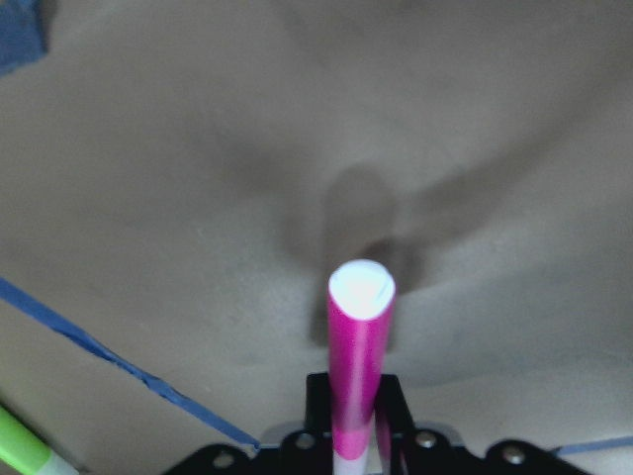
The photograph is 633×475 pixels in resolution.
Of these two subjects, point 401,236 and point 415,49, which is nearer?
point 415,49

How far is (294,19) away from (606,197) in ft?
0.260

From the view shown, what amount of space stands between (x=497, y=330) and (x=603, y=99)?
3.08 inches

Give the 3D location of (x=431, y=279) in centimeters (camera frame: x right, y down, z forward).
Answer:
(3.0, 1.2, 12.7)

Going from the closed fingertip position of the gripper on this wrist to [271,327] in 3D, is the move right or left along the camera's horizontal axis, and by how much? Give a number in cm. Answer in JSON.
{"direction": "left", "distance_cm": 2.7}

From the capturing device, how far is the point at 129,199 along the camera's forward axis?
0.364 feet

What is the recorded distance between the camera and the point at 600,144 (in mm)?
94

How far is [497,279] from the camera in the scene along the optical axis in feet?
0.411

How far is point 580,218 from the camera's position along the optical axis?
10.8 centimetres

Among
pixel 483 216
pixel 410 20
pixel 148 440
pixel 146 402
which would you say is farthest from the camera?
pixel 148 440

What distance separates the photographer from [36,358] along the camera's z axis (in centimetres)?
16.8

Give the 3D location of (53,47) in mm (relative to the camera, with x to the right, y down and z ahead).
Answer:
(-50, -35, 85)

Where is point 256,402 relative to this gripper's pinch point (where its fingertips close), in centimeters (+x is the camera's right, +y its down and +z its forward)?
(-3.7, 0.7, 2.5)

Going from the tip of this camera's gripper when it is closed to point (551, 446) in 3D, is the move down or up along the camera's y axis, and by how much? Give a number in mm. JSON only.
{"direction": "down", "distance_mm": 35}

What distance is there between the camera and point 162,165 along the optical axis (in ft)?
0.339

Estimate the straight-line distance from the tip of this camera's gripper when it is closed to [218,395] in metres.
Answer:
0.057

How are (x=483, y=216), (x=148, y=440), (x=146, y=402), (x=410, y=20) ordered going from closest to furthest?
(x=410, y=20) → (x=483, y=216) → (x=146, y=402) → (x=148, y=440)

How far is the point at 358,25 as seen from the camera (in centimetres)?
8.0

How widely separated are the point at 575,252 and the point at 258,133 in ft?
0.278

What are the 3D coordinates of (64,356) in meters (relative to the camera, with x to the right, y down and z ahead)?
(-0.094, 0.044, 0.166)

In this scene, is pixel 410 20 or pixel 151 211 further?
pixel 151 211

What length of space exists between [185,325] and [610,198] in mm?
124

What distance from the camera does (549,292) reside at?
0.420 feet

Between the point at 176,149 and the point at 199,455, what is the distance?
70mm

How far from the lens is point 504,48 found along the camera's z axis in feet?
0.267

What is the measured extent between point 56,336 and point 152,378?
0.038 metres

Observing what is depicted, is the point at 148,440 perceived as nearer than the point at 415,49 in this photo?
No
